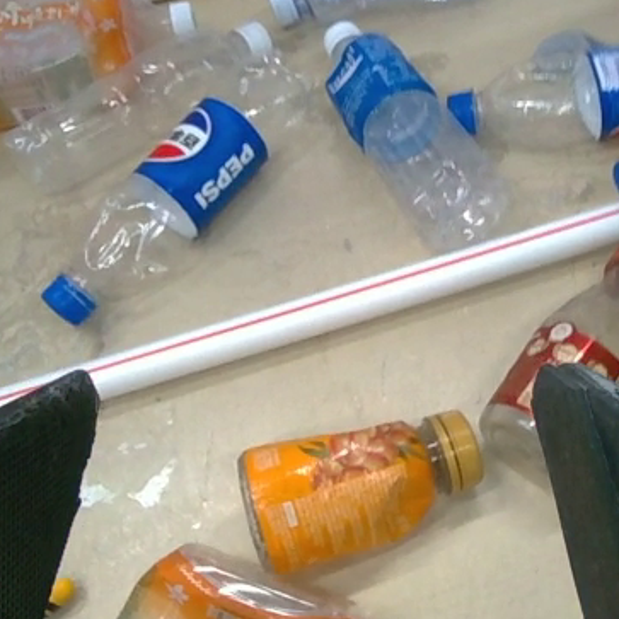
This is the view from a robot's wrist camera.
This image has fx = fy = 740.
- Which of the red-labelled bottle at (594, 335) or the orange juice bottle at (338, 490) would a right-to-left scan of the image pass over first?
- The red-labelled bottle.
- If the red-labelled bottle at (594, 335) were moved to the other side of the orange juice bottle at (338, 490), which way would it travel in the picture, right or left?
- Left.
